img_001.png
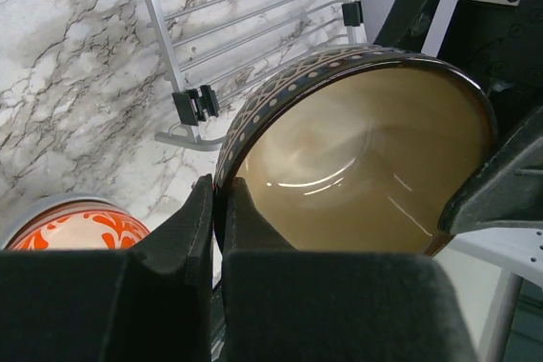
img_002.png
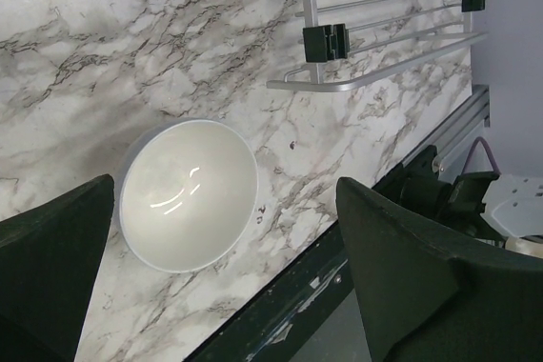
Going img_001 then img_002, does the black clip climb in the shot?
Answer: yes
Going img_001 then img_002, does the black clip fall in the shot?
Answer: no
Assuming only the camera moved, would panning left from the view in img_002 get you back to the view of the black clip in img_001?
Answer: no
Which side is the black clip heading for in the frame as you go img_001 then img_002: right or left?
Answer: right
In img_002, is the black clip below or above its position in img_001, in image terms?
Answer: above
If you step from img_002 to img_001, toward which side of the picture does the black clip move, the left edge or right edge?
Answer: left edge
